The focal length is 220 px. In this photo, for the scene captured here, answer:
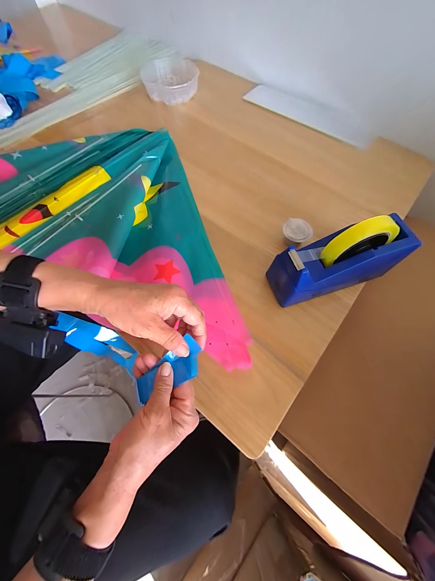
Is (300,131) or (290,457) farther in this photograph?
(290,457)

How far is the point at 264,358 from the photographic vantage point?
1.141 feet

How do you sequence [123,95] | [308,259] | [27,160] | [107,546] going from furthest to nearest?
[123,95] → [27,160] → [308,259] → [107,546]

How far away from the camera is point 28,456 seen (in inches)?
12.29

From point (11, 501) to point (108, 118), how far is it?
2.675ft

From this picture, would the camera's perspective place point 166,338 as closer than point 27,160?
Yes

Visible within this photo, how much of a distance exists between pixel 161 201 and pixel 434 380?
56.7 cm

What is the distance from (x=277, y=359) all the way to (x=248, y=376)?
5.2 cm

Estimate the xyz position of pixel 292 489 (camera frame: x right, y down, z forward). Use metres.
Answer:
(0.227, 0.598, 0.675)

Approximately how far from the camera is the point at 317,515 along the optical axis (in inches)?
24.28

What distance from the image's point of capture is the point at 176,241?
41.5 centimetres

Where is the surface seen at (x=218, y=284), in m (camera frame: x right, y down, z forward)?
(0.002, -0.010, 0.359)

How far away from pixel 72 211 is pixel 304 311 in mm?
470

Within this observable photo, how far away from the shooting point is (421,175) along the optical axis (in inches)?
20.08

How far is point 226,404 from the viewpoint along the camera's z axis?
0.315 meters

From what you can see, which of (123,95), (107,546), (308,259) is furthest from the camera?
(123,95)

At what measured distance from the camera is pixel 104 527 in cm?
19.2

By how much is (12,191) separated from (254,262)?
500 millimetres

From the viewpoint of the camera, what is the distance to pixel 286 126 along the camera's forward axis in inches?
23.69

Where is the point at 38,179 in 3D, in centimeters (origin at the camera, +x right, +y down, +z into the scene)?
(-37.1, -22.9, 46.4)

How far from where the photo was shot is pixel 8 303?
0.207 meters

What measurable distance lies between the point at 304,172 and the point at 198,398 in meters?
0.536

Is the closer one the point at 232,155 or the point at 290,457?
the point at 232,155
